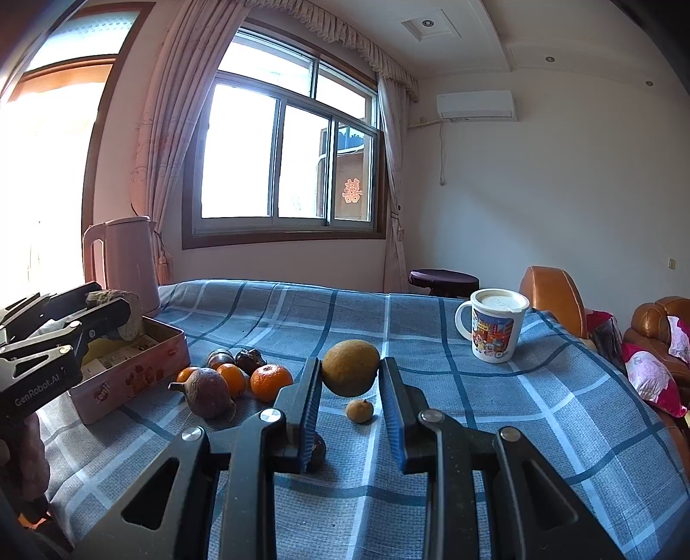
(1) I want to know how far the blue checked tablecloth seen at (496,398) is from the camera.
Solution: About 0.28 meters
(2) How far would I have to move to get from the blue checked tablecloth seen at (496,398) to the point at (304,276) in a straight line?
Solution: About 1.64 meters
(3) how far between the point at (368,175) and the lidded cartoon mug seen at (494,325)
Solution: About 2.28 meters
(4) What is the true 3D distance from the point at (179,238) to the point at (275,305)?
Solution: About 0.96 meters
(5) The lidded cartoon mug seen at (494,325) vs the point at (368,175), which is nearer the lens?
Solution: The lidded cartoon mug seen at (494,325)
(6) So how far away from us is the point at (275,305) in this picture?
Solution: About 0.51 meters
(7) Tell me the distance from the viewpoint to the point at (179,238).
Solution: About 1.10 meters
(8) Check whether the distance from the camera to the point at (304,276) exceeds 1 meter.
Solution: Yes
